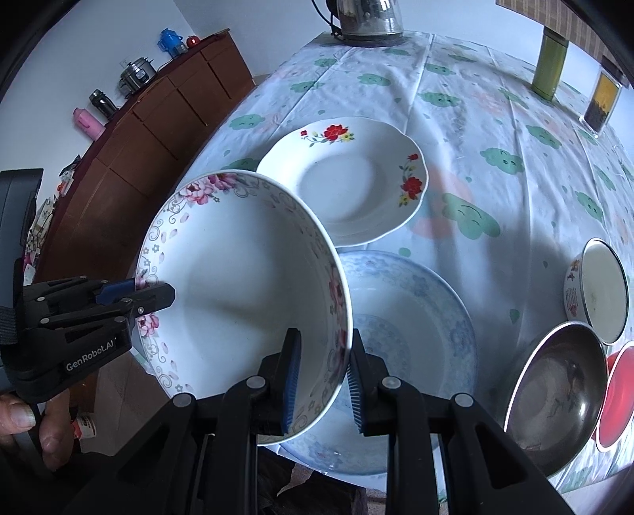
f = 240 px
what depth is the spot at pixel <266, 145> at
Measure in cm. 30cm
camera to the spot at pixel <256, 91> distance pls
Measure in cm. 38cm
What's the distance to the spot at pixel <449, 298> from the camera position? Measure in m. 0.16m
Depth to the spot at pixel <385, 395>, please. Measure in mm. 73mm
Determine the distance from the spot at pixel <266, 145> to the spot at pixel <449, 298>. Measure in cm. 30cm
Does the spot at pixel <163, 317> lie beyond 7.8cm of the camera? yep
